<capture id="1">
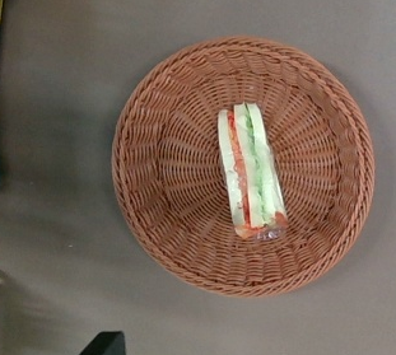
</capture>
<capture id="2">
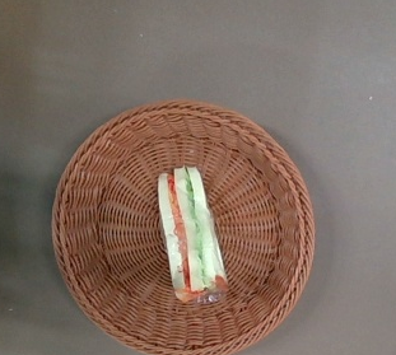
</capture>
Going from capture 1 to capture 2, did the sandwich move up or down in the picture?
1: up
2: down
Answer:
2
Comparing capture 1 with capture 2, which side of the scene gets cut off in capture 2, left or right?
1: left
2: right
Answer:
1
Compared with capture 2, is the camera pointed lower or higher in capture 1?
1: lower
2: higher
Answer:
1
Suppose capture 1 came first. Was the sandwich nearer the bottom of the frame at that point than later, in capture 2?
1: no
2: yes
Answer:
1
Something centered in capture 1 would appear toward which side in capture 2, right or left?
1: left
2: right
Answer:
1
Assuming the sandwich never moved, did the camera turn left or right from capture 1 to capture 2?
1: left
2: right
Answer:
2
